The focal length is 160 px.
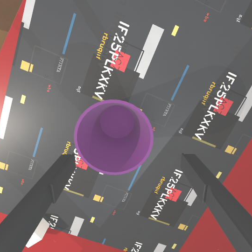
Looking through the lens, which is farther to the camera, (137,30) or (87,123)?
(137,30)

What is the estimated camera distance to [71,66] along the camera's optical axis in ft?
0.71

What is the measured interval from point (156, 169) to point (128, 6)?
0.754ft

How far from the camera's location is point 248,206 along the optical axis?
0.28 meters

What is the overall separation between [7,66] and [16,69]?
11 millimetres

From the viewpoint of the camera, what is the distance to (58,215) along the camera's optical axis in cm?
27.8

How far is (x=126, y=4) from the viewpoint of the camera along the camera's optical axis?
19.8 cm

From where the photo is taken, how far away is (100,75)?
0.719ft

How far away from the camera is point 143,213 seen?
10.95 inches

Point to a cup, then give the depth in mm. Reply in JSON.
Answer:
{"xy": [113, 137], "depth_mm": 238}

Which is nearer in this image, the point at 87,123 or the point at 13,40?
the point at 87,123

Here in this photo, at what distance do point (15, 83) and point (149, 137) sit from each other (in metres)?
0.20

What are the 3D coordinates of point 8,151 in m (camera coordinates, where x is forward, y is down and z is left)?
(0.246, 0.039, 0.182)

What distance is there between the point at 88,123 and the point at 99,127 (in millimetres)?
43

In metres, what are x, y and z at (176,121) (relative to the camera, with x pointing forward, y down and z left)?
(0.237, -0.007, -0.074)

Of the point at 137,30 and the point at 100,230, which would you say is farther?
the point at 100,230

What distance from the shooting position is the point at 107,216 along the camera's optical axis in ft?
0.92

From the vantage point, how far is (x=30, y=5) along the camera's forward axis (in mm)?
197
